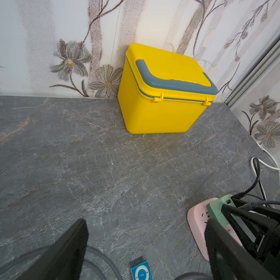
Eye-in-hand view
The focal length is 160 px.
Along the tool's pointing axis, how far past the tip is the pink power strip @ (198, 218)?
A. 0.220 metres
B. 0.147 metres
B.
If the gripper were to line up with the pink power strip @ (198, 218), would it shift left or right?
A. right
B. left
A.
